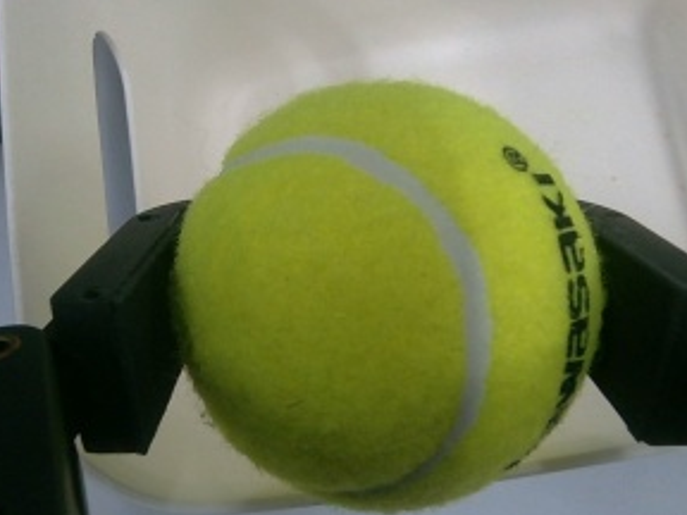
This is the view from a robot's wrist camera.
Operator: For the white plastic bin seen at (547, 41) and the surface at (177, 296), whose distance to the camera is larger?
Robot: white plastic bin seen at (547, 41)
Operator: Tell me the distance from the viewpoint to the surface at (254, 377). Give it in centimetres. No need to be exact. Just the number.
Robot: 6
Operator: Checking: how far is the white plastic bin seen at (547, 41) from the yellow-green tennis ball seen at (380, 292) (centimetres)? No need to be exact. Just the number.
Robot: 25
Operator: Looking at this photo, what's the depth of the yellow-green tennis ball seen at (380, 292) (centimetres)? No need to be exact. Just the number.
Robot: 6
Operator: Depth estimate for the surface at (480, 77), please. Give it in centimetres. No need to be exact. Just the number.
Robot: 26
